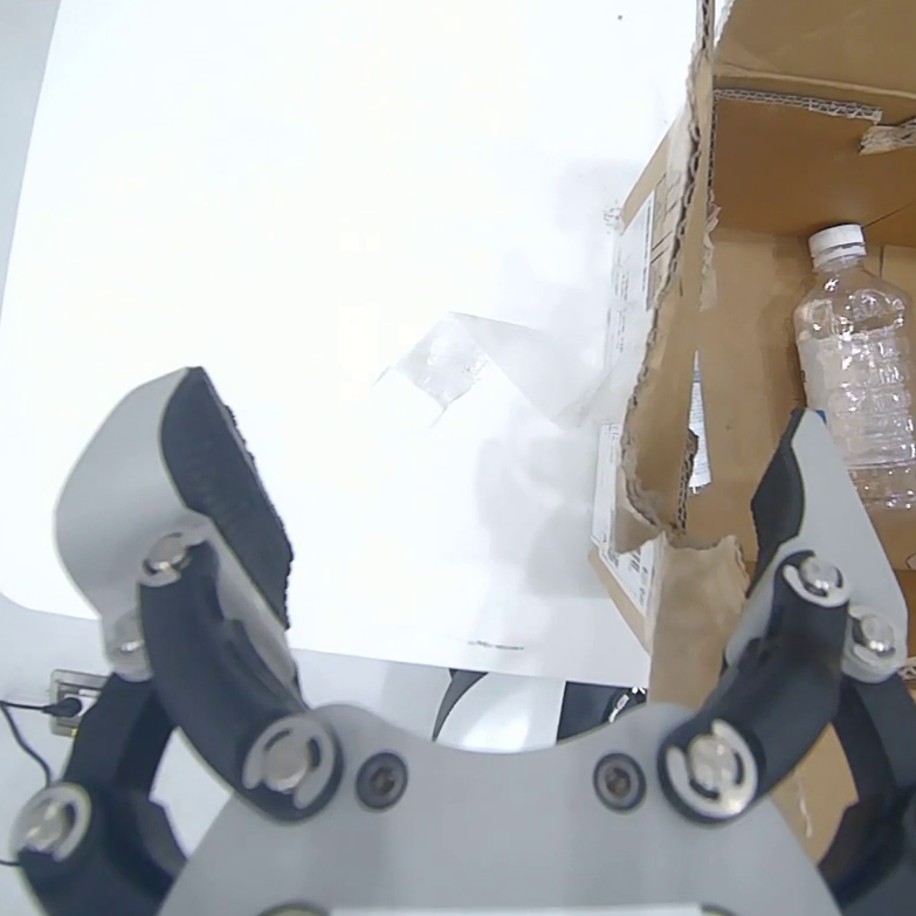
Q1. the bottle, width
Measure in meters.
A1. 0.066

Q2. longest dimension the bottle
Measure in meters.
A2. 0.180

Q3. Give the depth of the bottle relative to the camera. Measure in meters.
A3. 0.332

